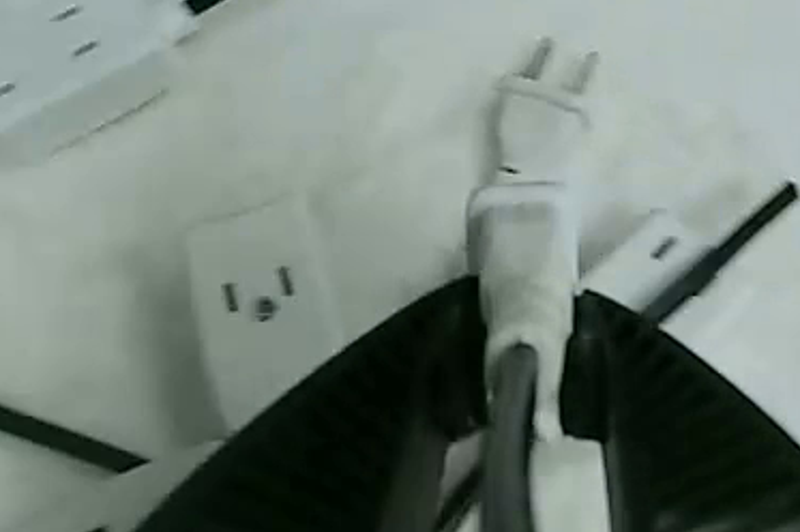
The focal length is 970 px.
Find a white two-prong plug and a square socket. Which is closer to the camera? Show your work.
White two-prong plug: pixel (530, 136), depth ≈ 25.0 cm
Square socket: pixel (258, 284), depth ≈ 21.6 cm
Compare the depths: 21.6 < 25.0
Closer to the camera: square socket
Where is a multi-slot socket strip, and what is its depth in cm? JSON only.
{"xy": [65, 48], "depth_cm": 25.1}
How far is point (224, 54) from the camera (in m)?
0.267
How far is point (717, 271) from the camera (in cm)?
21.7
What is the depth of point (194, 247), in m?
0.220
